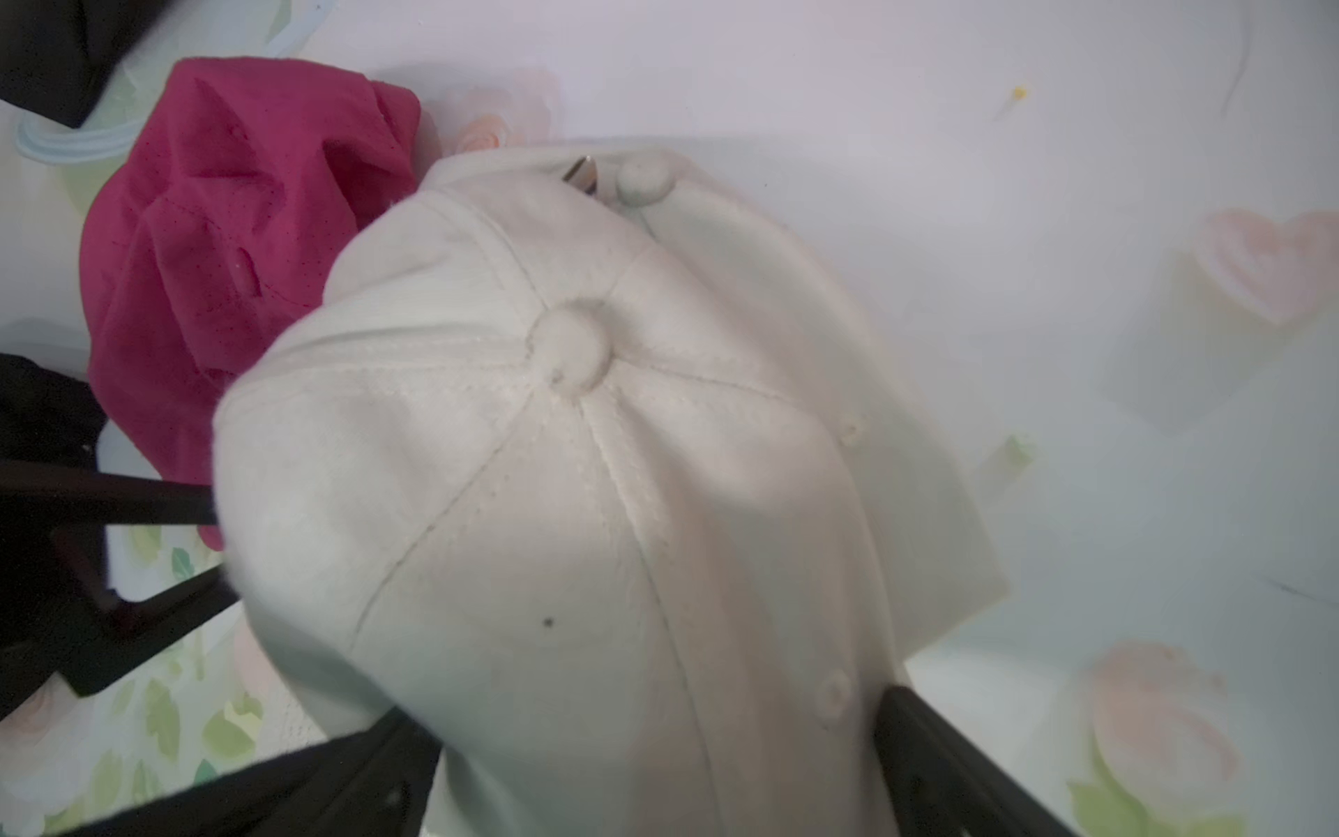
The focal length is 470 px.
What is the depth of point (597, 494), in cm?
7.6
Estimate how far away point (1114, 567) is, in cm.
13.7
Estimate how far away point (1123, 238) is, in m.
0.143
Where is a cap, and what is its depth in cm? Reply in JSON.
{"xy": [593, 492], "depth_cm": 7.6}
